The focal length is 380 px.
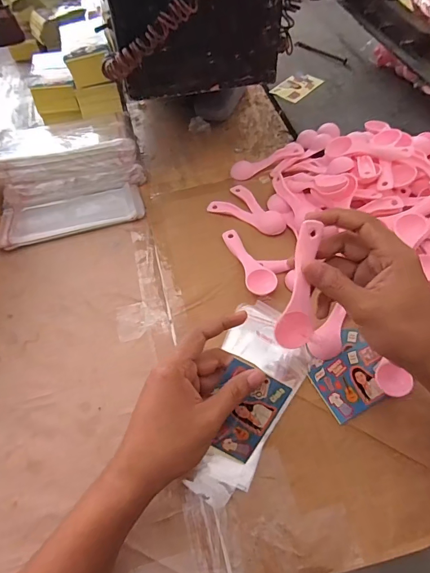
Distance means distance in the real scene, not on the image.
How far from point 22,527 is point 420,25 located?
2.785 ft

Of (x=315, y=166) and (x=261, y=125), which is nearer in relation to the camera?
(x=315, y=166)

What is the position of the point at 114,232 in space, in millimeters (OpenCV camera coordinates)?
(-136, -71, 523)

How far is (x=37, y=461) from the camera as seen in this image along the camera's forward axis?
35.8cm

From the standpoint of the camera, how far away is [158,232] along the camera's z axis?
20.48 inches

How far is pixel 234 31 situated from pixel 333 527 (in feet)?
1.819

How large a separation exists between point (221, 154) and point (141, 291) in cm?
28.6

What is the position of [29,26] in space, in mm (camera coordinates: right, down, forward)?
(-376, -528, 817)

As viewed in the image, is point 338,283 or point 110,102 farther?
point 110,102

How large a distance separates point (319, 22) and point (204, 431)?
951 mm

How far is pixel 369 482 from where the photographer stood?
34.7 centimetres

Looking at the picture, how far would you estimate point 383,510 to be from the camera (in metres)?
0.334

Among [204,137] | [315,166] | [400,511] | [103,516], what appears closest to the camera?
[103,516]

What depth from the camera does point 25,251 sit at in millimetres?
516

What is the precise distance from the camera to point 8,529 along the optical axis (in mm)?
328

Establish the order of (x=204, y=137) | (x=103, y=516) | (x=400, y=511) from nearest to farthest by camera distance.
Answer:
(x=103, y=516), (x=400, y=511), (x=204, y=137)

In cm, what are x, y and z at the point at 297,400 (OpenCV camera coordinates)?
(8.5, 11.7, 38.3)

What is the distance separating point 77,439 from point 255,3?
52.3cm

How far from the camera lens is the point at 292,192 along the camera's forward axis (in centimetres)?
51.8

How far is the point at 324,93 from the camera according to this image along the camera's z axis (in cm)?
70.7

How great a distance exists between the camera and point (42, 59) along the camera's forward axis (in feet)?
2.277

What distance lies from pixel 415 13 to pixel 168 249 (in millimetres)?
572

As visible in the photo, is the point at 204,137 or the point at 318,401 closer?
the point at 318,401
